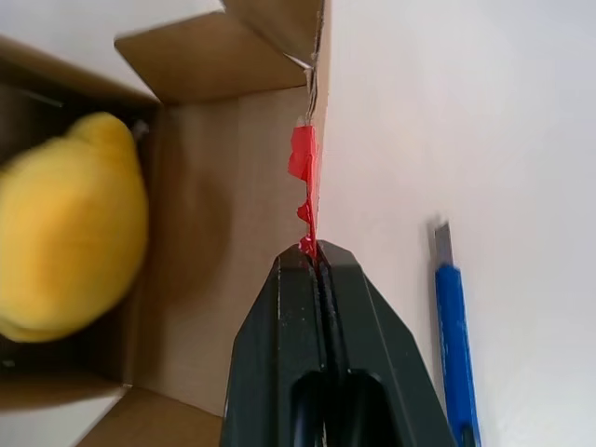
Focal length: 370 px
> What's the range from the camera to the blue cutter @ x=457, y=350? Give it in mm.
From the lens, the blue cutter @ x=457, y=350 is about 202mm away.
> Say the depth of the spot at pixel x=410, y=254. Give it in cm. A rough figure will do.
The spot at pixel x=410, y=254 has a depth from the camera of 21cm.
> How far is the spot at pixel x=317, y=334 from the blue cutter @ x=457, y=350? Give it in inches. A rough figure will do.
The vector from the spot at pixel x=317, y=334 to the blue cutter @ x=457, y=350 has a length of 7in.
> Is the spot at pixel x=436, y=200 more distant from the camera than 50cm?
no
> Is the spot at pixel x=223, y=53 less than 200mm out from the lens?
yes
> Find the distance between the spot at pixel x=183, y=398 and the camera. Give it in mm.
The estimated depth of the spot at pixel x=183, y=398 from the camera is 182mm.
